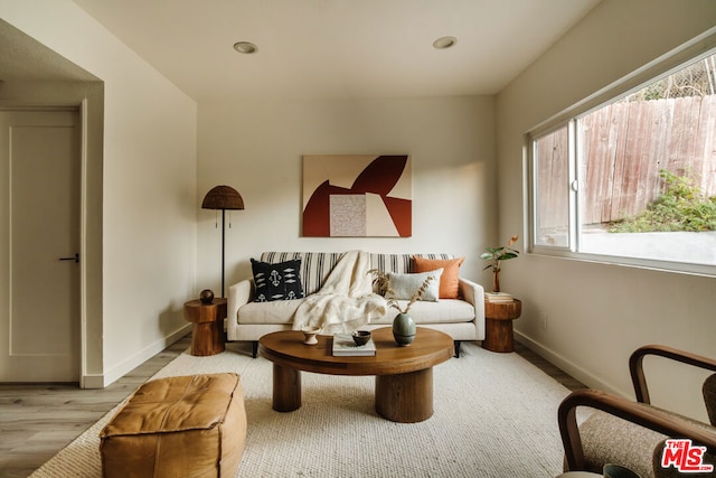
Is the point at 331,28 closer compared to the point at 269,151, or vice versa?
the point at 331,28

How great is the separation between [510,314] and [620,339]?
87 centimetres

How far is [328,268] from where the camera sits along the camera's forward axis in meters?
3.40

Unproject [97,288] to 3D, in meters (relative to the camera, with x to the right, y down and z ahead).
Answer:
(-1.91, 0.36, 2.34)

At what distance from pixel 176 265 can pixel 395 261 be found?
90.1 inches

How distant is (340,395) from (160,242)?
2.24 meters

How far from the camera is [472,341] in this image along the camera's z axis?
10.7 feet

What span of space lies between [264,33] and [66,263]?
2310 millimetres

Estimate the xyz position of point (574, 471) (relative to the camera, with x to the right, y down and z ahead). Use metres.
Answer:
(0.68, 0.73, 1.00)

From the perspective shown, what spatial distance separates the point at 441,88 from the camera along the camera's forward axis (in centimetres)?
344

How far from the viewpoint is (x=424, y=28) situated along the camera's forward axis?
238 centimetres

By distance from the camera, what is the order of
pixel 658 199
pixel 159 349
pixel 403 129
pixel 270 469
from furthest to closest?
pixel 403 129
pixel 159 349
pixel 658 199
pixel 270 469

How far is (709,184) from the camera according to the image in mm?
1620

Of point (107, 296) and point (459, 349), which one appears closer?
point (107, 296)

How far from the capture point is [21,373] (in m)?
2.38

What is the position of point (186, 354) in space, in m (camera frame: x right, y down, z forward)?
(-1.57, 1.06, 2.92)

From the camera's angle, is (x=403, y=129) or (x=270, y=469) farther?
(x=403, y=129)

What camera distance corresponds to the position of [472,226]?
11.9 ft

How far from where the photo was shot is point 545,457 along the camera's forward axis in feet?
5.09

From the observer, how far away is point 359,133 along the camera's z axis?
12.0ft

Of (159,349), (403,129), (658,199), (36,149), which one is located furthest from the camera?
(403,129)

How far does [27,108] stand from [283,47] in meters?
1.95

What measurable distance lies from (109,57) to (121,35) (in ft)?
0.70
